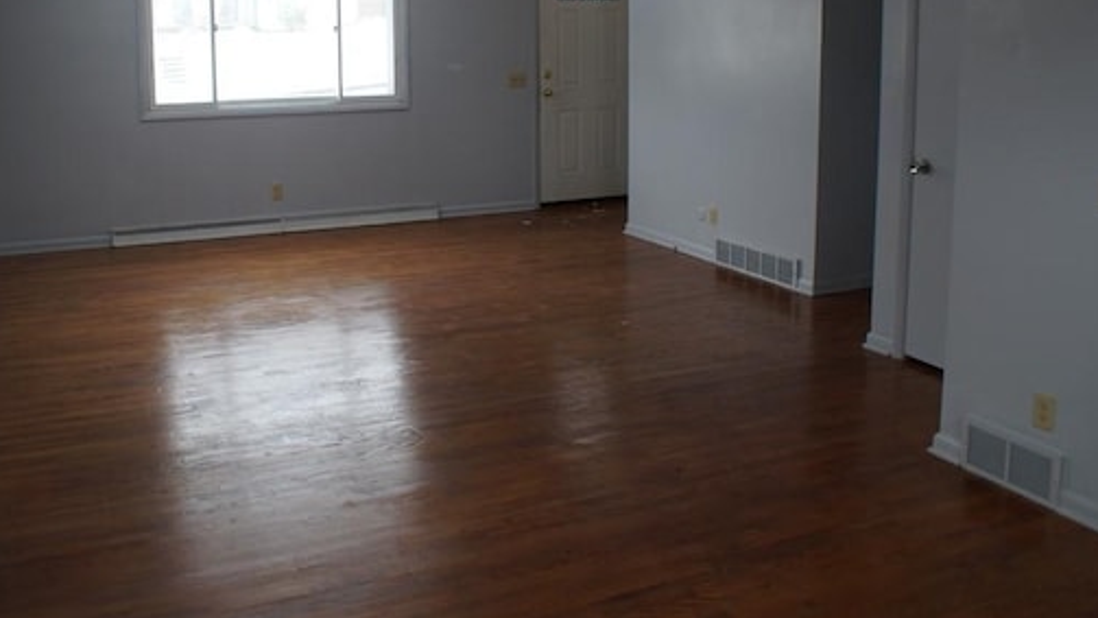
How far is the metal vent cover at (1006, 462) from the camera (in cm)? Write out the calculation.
Endpoints: (965, 441), (1058, 482)
Physical size ≈ 33.7 cm
Apparent size = √((1058 − 965)² + (482 − 441)²) = 102 px
Focal length ≈ 1040 px
Distance = focal length × physical size ÷ apparent size = 1040 × 33.7 ÷ 102 = 343.6 cm
